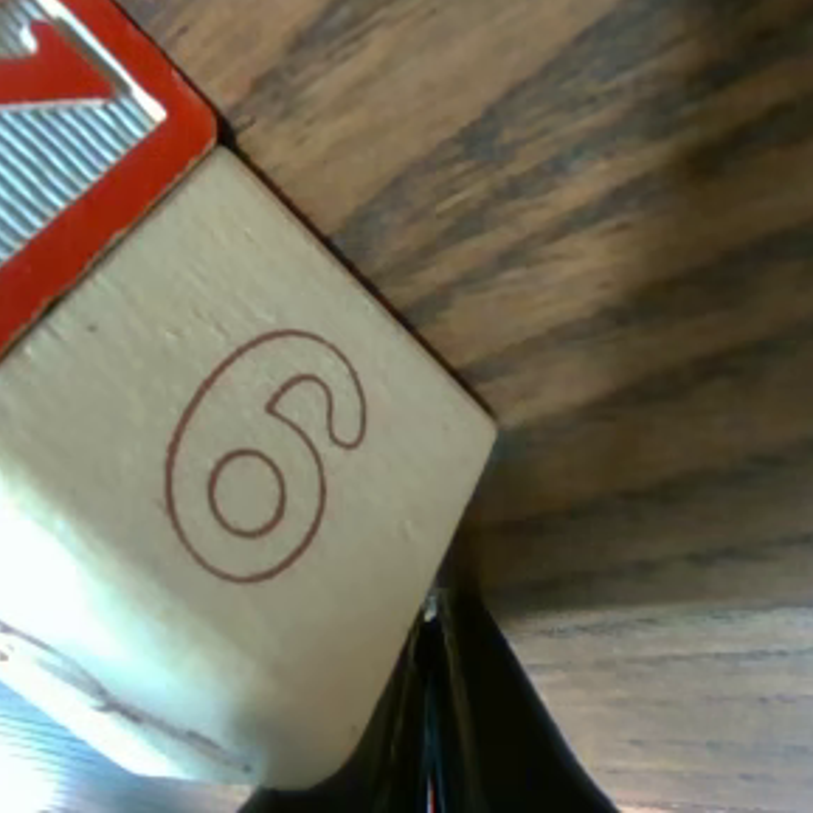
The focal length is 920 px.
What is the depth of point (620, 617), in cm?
9.0
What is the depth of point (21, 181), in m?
0.05
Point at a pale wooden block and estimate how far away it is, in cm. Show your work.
Pixel: (164, 519)
Edges: (20, 344), (372, 704)
Size in pixels = sqrt((372 - 20)^2 + (704 - 344)^2) = 503 px
Actual size: about 3.2 cm
Depth = focal length * actual size / size in pixels = 920 * 3.2 / 503 = 5.9 cm
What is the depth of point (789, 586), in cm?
7.7
